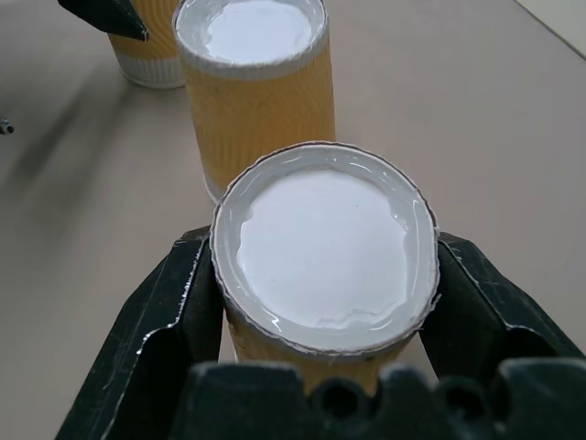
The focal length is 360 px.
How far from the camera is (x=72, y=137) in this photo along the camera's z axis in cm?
21.6

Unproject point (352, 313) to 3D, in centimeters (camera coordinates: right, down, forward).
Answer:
(1.3, 1.9, 7.3)

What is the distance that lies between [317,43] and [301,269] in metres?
0.082

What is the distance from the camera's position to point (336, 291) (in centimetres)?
7.5

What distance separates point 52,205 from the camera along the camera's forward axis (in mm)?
192

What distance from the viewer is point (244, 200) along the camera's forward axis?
0.281 feet

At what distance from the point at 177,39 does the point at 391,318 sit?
11.1 centimetres

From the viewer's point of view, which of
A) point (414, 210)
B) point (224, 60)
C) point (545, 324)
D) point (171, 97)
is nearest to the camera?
point (545, 324)

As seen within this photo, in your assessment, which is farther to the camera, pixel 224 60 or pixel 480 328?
pixel 224 60

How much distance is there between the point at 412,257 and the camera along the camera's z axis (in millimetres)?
77

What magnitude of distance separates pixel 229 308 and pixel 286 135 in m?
0.080

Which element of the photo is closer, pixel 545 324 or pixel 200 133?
pixel 545 324

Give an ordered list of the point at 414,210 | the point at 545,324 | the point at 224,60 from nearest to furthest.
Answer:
1. the point at 545,324
2. the point at 414,210
3. the point at 224,60

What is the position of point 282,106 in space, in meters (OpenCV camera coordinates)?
(-0.002, -0.040, 0.128)

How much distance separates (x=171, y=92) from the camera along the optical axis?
0.234 meters

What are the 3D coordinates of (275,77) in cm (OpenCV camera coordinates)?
(-0.4, -4.6, 11.8)

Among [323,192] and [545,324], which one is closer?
[545,324]

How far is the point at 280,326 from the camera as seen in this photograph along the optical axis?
2.76 inches

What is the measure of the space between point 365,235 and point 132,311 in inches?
1.99

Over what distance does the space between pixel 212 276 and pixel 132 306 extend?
0.022m

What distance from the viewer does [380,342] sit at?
0.222ft

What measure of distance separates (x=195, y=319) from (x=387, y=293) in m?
0.038

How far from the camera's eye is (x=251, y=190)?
8.7 centimetres
